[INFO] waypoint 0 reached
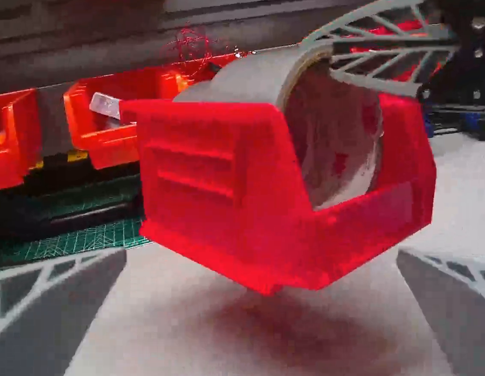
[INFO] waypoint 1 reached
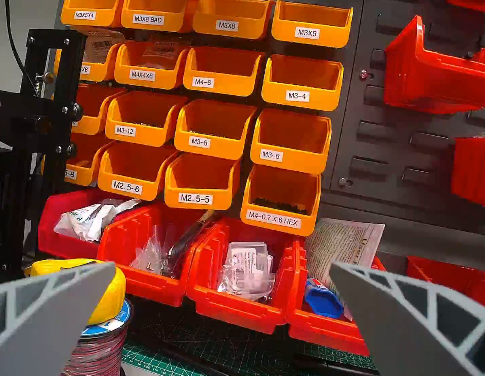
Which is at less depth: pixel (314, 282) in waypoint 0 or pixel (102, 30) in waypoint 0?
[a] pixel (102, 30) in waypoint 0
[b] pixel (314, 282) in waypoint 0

[b]

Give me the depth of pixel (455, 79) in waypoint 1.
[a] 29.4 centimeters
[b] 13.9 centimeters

[a]

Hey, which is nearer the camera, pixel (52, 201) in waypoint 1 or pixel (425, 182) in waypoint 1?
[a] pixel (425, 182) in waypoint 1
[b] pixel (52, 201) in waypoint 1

[b]

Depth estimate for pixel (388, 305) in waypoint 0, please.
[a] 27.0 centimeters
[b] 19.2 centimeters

[a]

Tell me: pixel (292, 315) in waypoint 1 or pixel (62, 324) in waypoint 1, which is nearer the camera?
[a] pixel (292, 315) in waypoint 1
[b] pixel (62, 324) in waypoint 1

[b]

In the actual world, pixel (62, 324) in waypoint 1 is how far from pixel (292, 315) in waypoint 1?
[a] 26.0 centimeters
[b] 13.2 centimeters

[a]

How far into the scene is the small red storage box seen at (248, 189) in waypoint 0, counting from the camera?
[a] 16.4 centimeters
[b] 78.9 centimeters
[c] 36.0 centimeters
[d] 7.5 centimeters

[a]

